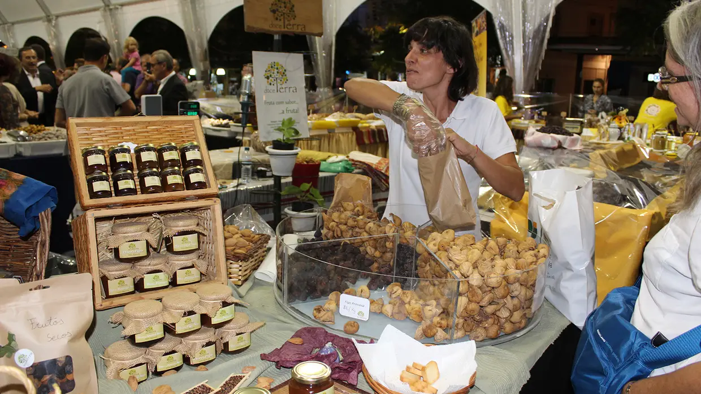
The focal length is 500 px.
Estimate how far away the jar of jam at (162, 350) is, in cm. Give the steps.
Edge pixels: (180, 337), (151, 371)
True size ≈ 10.1 cm
Apparent size = sqrt((180 - 151)^2 + (371 - 337)^2) = 45 px
Depth = focal length * true size / apparent size = 500 * 10.1 / 45 = 112.2 cm
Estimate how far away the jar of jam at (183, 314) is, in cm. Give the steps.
Edge pixels: (181, 290), (181, 334)
True size ≈ 10.2 cm
Apparent size = 334 - 290 = 44 px
Depth = focal length * true size / apparent size = 500 * 10.2 / 44 = 115.9 cm
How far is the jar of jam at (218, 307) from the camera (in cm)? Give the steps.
Edge pixels: (215, 283), (215, 325)
True size ≈ 10.2 cm
Apparent size = 325 - 283 = 42 px
Depth = focal length * true size / apparent size = 500 * 10.2 / 42 = 121.4 cm
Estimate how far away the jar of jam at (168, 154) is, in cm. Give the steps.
Edge pixels: (168, 142), (168, 167)
True size ≈ 7.8 cm
Apparent size = 167 - 142 = 25 px
Depth = focal length * true size / apparent size = 500 * 7.8 / 25 = 156.0 cm
